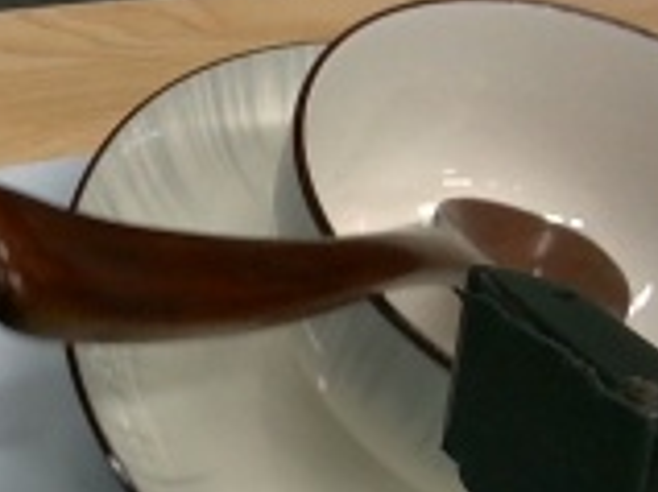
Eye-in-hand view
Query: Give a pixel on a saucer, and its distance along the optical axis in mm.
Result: (229,469), 182 mm
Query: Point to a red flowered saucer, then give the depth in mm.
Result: I can't answer that: there isn't a red flowered saucer in the photo.
